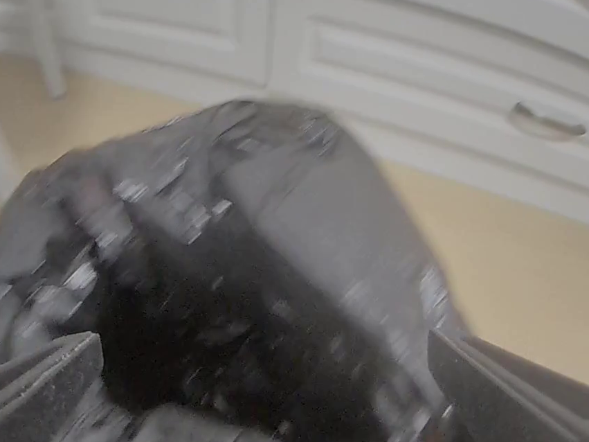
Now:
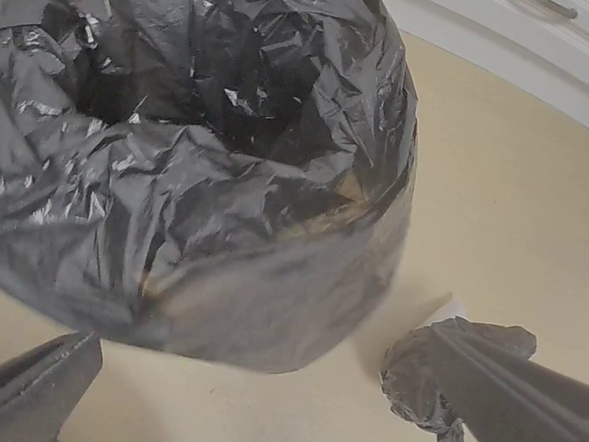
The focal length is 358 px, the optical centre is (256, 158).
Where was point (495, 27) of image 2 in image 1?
[503, 153]
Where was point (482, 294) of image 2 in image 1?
hidden
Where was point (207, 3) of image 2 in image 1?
[216, 220]
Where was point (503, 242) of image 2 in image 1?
hidden
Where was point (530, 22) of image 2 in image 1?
[538, 144]
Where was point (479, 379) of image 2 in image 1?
on the gripper
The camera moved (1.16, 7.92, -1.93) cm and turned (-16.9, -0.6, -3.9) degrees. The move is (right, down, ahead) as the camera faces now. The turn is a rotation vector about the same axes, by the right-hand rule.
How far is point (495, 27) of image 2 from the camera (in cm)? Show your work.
Same point in image 1: (503, 153)
Lens distortion: too large to triangulate
Depth ≈ 45.3 cm
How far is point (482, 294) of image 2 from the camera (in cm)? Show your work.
Same point in image 1: hidden, so can't triangulate
Depth ≈ 36.5 cm
